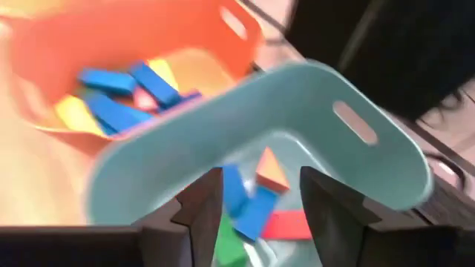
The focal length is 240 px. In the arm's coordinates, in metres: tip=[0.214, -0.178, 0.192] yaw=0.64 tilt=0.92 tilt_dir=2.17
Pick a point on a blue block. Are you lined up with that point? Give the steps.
Blue block: at (251, 221)
Spot straight below the gripper: (241, 241)
Error right in the picture ≈ 0.011 m
Error up in the picture ≈ 0.018 m
Picture right, in the arm's axes = (cos(yaw), sin(yaw)) = (cos(0.64), sin(0.64)) = (0.802, 0.597)
Picture up, in the arm's axes = (-sin(yaw), cos(yaw)) = (-0.597, 0.802)
Move = error right · picture right + error up · picture up = 0.011 · (0.802, 0.597) + 0.018 · (-0.597, 0.802) = (-0.002, 0.021) m
Target = tip + move = (0.214, -0.178) + (-0.002, 0.021) = (0.212, -0.157) m
Length of the move = √((-0.002)² + 0.021²) = 0.021 m
Lined up (within 0.02 m)? 0.021 ≥ 0.02, so no
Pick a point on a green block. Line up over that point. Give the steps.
Green block: at (231, 256)
Spot straight below the gripper: (241, 241)
Error right in the picture ≈ -0.010 m
Error up in the picture ≈ -0.019 m
Picture right, in the arm's axes = (cos(yaw), sin(yaw)) = (cos(0.64), sin(0.64)) = (0.802, 0.597)
Picture up, in the arm's axes = (-sin(yaw), cos(yaw)) = (-0.597, 0.802)
Move = error right · picture right + error up · picture up = -0.010 · (0.802, 0.597) + (-0.019) · (-0.597, 0.802) = (0.003, -0.021) m
Target = tip + move = (0.214, -0.178) + (0.003, -0.021) = (0.217, -0.199) m
Length of the move = √(0.003² + (-0.021)²) = 0.021 m
Lined up already (within 0.02 m)? 0.021 ≥ 0.02, so no
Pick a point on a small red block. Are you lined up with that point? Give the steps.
Small red block: at (287, 225)
Spot straight below the gripper: (241, 241)
Error right in the picture ≈ 0.054 m
Error up in the picture ≈ 0.016 m
Picture right, in the arm's axes = (cos(yaw), sin(yaw)) = (cos(0.64), sin(0.64)) = (0.802, 0.597)
Picture up, in the arm's axes = (-sin(yaw), cos(yaw)) = (-0.597, 0.802)
Move = error right · picture right + error up · picture up = 0.054 · (0.802, 0.597) + 0.016 · (-0.597, 0.802) = (0.034, 0.045) m
Target = tip + move = (0.214, -0.178) + (0.034, 0.045) = (0.248, -0.133) m
Length of the move = √(0.034² + 0.045²) = 0.056 m
Lined up (within 0.02 m)? 0.056 ≥ 0.02, so no
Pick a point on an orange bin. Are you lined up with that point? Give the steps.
Orange bin: at (111, 33)
Spot straight below the gripper: (241, 241)
Error right in the picture ≈ -0.186 m
Error up in the picture ≈ 0.258 m
Picture right, in the arm's axes = (cos(yaw), sin(yaw)) = (cos(0.64), sin(0.64)) = (0.802, 0.597)
Picture up, in the arm's axes = (-sin(yaw), cos(yaw)) = (-0.597, 0.802)
Move = error right · picture right + error up · picture up = -0.186 · (0.802, 0.597) + 0.258 · (-0.597, 0.802) = (-0.303, 0.096) m
Target = tip + move = (0.214, -0.178) + (-0.303, 0.096) = (-0.089, -0.082) m
Length of the move = √((-0.303)² + 0.096²) = 0.318 m
Lined up (within 0.02 m)? 0.318 ≥ 0.02, so no
